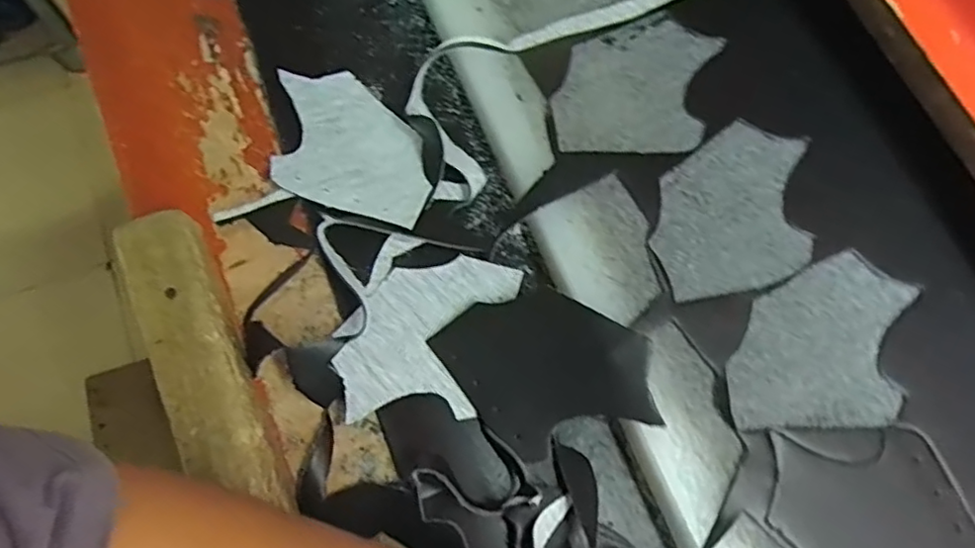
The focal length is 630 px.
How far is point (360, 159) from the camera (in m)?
0.431
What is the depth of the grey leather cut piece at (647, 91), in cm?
43.9
